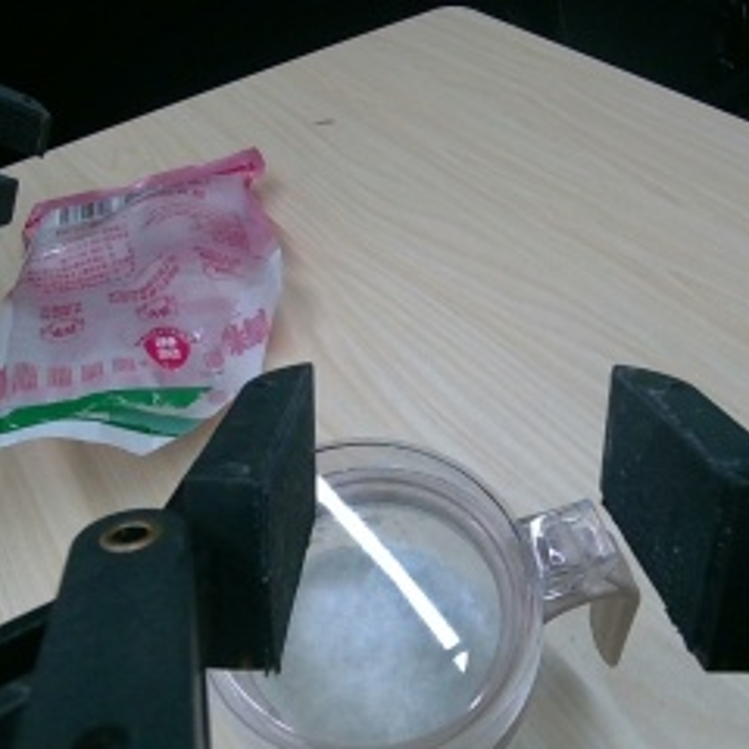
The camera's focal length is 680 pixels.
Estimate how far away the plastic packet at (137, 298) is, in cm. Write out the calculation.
True span ~ 12.5 cm
Opposite edges: (11, 292), (273, 306)
Span in pixels = sqrt((273 - 11)**2 + (306 - 292)**2) = 262 px
Depth = focal length * true span / span in pixels = 680 * 12.5 / 262 = 32.4 cm
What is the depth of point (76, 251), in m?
0.354
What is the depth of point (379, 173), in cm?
44.7
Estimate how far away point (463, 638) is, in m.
0.169
